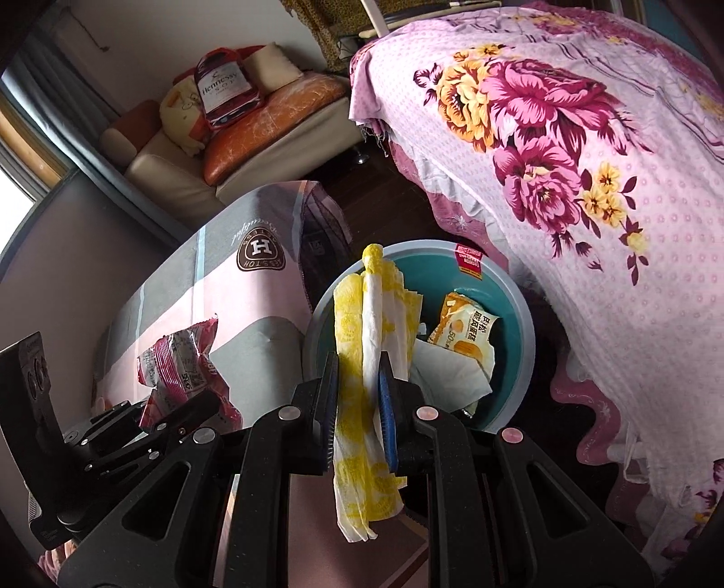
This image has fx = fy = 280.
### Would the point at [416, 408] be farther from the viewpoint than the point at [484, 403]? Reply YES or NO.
NO

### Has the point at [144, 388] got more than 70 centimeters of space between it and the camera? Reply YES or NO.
NO

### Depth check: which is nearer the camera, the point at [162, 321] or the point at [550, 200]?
point at [550, 200]

